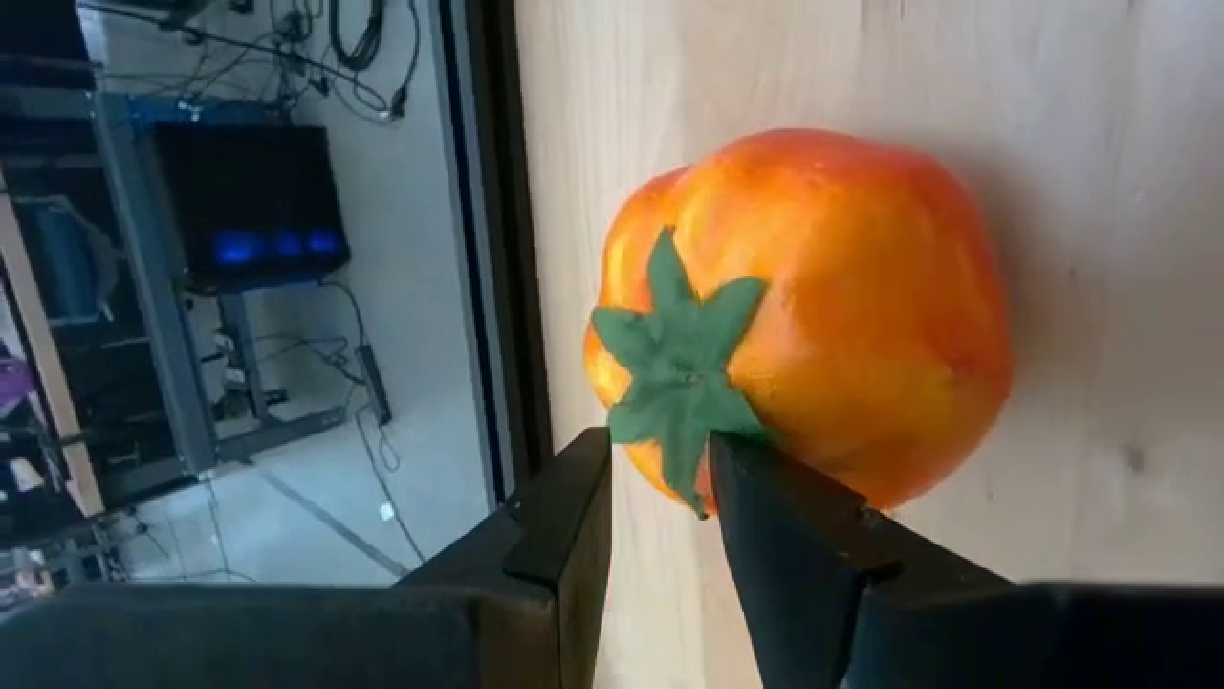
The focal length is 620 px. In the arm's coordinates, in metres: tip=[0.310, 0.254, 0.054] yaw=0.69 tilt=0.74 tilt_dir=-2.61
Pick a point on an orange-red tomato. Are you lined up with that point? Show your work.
Orange-red tomato: pixel (823, 314)
Spot straight below the gripper: (679, 456)
Offset right in the image ≈ 0.022 m
Offset up in the image ≈ 0.028 m
Image right, in the arm's axes = (cos(yaw), sin(yaw)) = (cos(0.69), sin(0.69)) = (0.771, 0.637)
Image up, in the arm's axes = (-sin(yaw), cos(yaw)) = (-0.637, 0.771)
Move = offset right · image right + offset up · image up = 0.022 · (0.771, 0.637) + 0.028 · (-0.637, 0.771) = (-0.001, 0.036) m
Target = tip + move = (0.310, 0.254) + (-0.001, 0.036) = (0.309, 0.290) m
Length of the move = √((-0.001)² + 0.036²) = 0.036 m
Lined up (within 0.02 m)? 0.036 ≥ 0.02, so no
